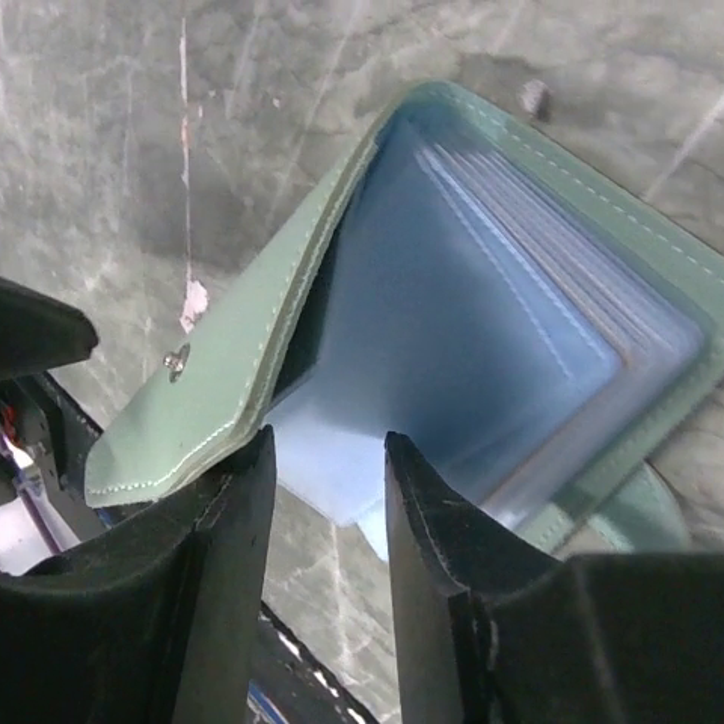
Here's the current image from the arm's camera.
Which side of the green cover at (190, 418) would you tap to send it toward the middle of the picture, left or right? left
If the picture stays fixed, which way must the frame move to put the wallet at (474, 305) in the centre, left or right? right
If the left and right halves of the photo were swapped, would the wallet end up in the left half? yes
